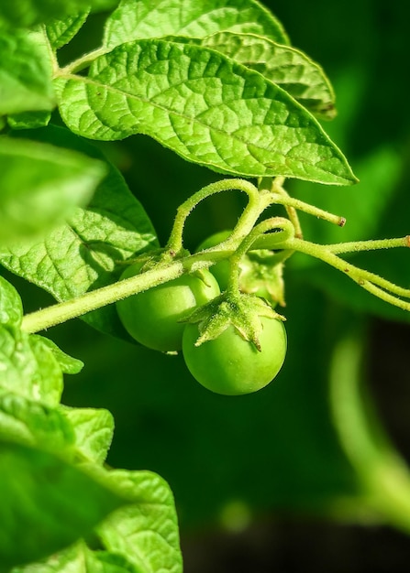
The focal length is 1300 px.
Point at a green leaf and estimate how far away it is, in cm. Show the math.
Location: (199, 111)
Edge pixels: (56, 81), (342, 155)
Size in the image = √((342 − 56)² + (155 − 81)²) = 295 px
Physical size ≈ 5.6 cm
Depth = focal length × physical size / size in the image = 1300 × 5.6 / 295 = 24.7 cm
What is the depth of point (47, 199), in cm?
17.2
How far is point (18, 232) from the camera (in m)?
0.173
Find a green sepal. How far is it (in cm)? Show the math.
Location: (233, 317)
Edge pixels: (187, 321), (283, 317)
Size in the image = √((283 − 187)² + (321 − 317)²) = 96 px
Physical size ≈ 1.8 cm
Depth = focal length × physical size / size in the image = 1300 × 1.8 / 96 = 24.4 cm
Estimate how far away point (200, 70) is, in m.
0.248
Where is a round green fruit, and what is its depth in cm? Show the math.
Location: (236, 358)
Edge pixels: (186, 363), (285, 352)
Size in the image = √((285 − 186)² + (363 − 352)²) = 100 px
Physical size ≈ 1.9 cm
Depth = focal length × physical size / size in the image = 1300 × 1.9 / 100 = 24.7 cm
